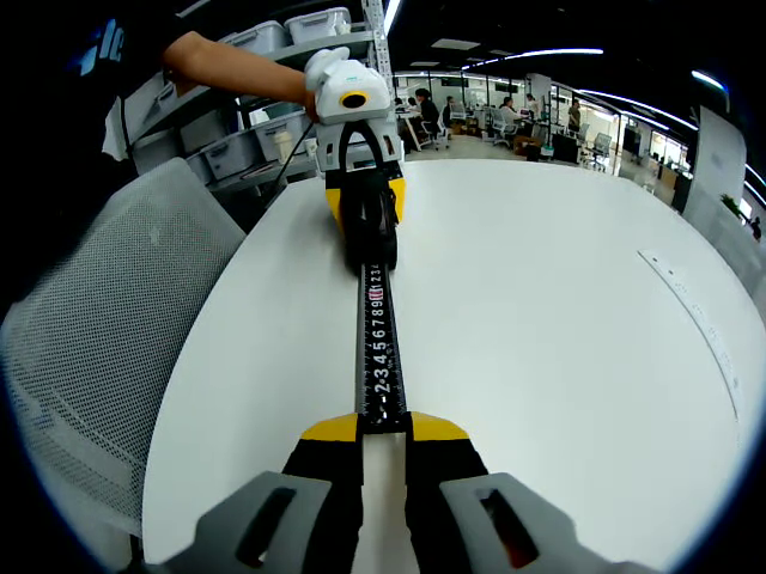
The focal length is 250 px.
width of the numbered blade seen at x=381, y=385 ... 24 mm.
the numbered blade seen at x=381, y=385 distance from viewpoint ... 137 mm.
